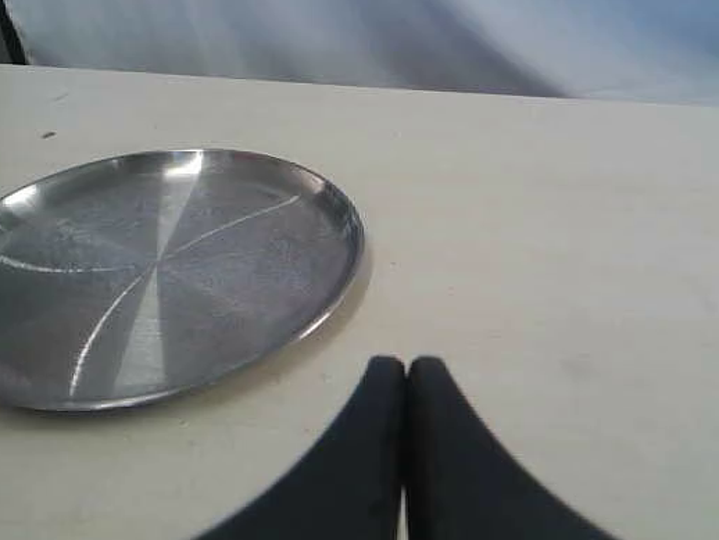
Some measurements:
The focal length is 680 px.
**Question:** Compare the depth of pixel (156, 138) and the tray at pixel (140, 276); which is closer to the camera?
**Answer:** tray at pixel (140, 276)

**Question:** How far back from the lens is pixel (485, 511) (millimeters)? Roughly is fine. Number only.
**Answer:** 71

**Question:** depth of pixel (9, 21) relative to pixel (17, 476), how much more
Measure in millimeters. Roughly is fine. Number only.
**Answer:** 875

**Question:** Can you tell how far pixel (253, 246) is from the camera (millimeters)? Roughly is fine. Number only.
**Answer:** 456

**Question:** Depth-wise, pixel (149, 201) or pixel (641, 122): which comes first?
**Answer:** pixel (149, 201)

